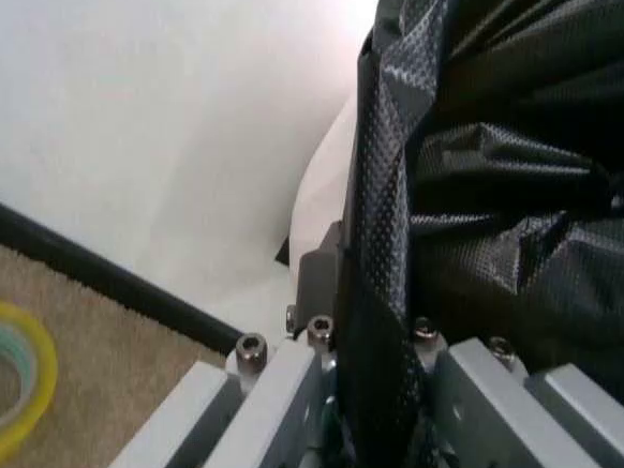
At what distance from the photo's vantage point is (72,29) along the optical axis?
0.298 m

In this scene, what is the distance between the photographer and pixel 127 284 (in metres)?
0.475

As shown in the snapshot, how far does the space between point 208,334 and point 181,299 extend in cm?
6.5

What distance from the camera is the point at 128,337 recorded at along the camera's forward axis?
48.2 centimetres

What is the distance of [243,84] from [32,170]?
0.242 m

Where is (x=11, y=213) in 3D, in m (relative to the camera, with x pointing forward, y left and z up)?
(0.406, 0.346, 0.018)

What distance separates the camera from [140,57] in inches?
12.32

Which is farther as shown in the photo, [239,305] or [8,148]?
[239,305]

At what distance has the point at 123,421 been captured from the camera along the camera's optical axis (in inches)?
17.21

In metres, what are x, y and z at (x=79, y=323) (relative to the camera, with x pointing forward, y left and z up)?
(0.450, 0.299, -0.087)

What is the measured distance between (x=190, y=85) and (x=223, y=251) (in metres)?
0.173

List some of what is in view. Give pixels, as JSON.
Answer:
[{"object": "garbage bag", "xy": [514, 199]}]

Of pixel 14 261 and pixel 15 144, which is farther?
pixel 14 261

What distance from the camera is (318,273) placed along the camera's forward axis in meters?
0.120

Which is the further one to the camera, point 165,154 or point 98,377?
point 98,377

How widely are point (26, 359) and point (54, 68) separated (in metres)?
0.240

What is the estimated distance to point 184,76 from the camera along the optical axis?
32.4cm

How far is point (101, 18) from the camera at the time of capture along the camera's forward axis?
294 millimetres
